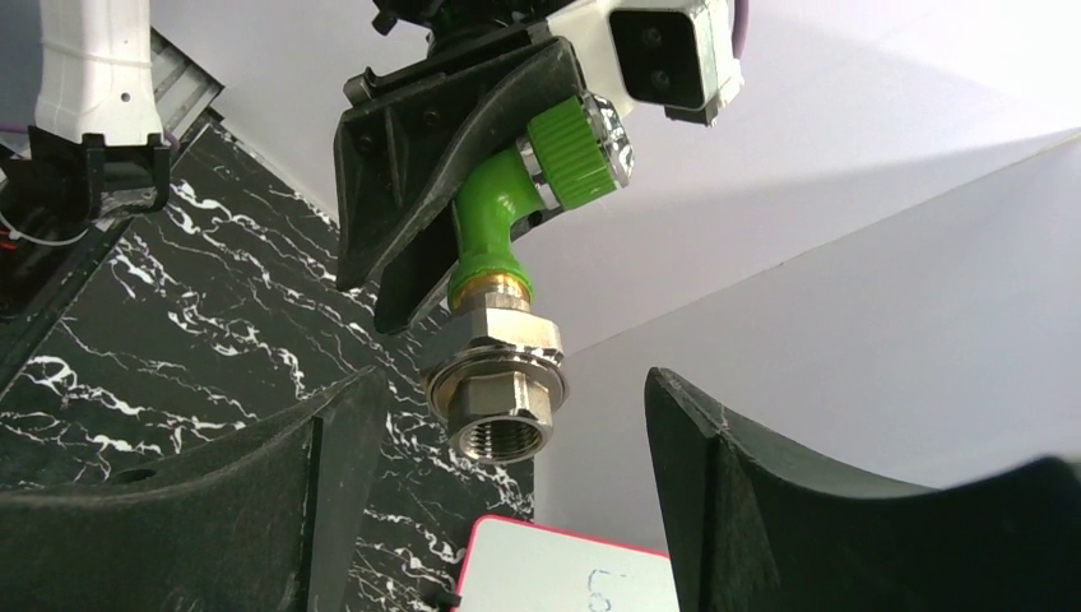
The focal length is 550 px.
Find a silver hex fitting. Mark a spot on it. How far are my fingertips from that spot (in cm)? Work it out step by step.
Where the fingertips would meet: pixel (512, 377), depth ≈ 14.9 cm
Silver hex fitting: pixel (493, 353), depth ≈ 13.9 cm
Forward = object depth − fingertip depth = 13.9 − 14.9 = -1.0 cm
Right of the fingertips ≈ -0.4 cm
Down from the fingertips ≈ -0.7 cm
Total distance = √(forward² + right² + down²) = √((-1.0)² + (-0.4)² + (-0.7)²) = 1.3 cm
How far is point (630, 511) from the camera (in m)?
0.87
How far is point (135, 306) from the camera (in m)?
0.53
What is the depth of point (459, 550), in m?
0.76
